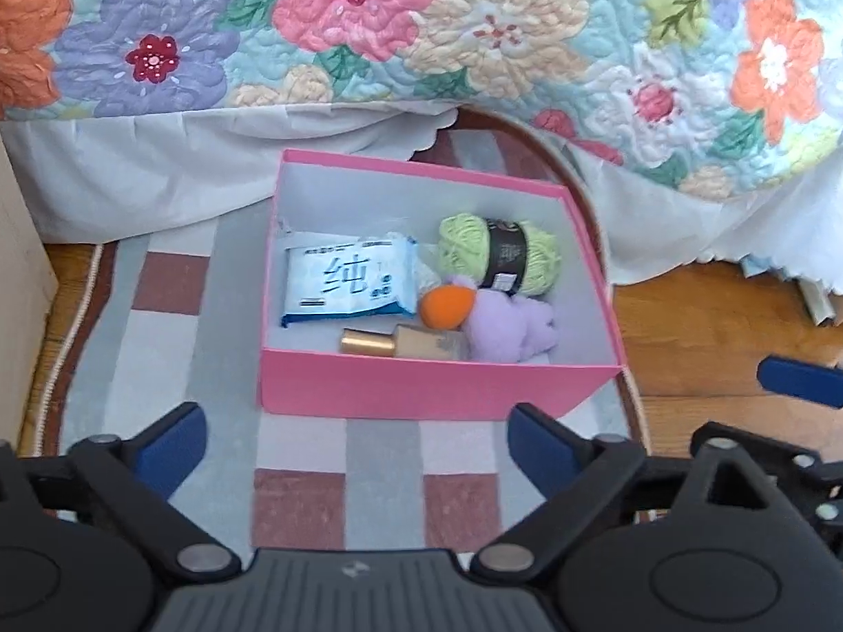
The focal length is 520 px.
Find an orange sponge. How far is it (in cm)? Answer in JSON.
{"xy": [448, 305], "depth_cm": 44.5}
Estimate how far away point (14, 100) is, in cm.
34.1
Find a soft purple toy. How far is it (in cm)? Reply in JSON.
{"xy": [509, 325], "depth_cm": 45.8}
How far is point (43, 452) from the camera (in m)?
0.350
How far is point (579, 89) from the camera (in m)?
0.406
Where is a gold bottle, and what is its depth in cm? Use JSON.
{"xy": [403, 342], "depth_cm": 43.4}
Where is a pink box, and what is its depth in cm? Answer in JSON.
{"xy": [440, 391], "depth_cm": 38.0}
